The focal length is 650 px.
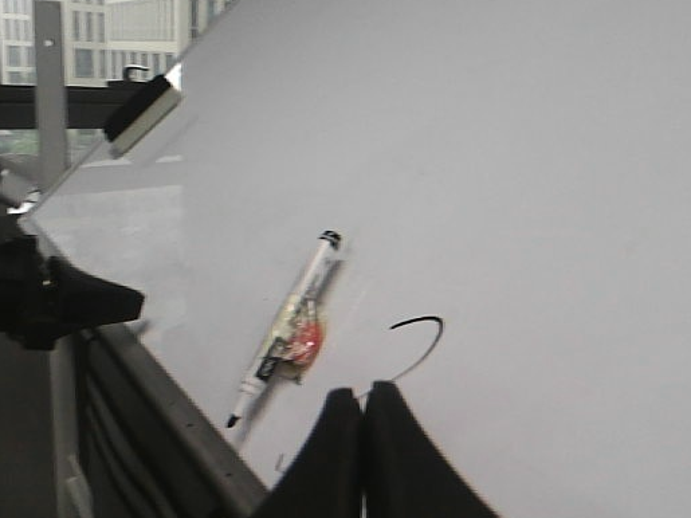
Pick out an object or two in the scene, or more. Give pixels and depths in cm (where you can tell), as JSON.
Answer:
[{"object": "eraser", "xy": [140, 112]}, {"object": "marker", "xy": [289, 330], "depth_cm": 40.6}]

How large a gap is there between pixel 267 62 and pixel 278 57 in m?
0.02

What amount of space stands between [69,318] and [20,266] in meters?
0.05

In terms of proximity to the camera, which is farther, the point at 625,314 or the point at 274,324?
the point at 274,324

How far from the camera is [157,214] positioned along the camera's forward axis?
2.266ft

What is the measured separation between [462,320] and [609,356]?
0.09 metres

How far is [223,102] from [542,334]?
55.8cm

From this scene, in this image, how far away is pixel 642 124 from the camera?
1.178 feet

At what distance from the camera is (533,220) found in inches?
14.41

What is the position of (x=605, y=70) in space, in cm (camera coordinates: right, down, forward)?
(16.1, -11.6, 40.2)

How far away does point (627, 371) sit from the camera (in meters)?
0.28

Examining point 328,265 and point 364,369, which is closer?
point 364,369

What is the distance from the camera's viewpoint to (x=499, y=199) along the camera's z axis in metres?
0.39

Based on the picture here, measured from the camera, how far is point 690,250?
297 millimetres

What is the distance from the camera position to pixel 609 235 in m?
0.33

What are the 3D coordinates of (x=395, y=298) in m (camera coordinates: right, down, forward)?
(0.030, 0.024, 0.398)

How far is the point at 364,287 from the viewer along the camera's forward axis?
0.42 metres

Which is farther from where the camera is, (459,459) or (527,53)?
(527,53)
